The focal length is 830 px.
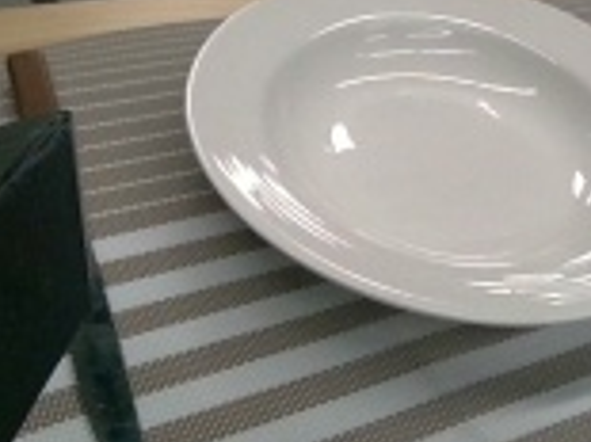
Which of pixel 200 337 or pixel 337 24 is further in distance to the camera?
pixel 337 24

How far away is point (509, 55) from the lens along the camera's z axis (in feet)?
1.247

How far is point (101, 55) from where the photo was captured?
0.393 meters

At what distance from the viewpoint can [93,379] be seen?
265 millimetres

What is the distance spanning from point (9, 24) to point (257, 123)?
18.5cm

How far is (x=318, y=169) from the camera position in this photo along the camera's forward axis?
1.082 feet

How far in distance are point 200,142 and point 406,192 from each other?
8.5 centimetres

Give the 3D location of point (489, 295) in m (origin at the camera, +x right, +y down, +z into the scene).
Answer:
(0.063, 0.024, 0.266)

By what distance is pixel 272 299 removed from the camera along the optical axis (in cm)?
29.5

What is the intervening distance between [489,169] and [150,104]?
14.9cm

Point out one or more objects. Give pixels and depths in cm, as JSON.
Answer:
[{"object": "striped placemat", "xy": [356, 382], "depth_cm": 27.4}, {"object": "white deep plate", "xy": [451, 135], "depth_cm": 35.6}]

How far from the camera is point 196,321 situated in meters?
0.285

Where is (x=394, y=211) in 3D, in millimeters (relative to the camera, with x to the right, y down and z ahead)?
(39, -4, 319)

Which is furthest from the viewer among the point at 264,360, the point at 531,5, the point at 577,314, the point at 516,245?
the point at 531,5

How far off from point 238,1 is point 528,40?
176mm

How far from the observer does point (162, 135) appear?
35.1 cm

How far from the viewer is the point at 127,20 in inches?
17.51

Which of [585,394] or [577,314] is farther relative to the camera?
[585,394]
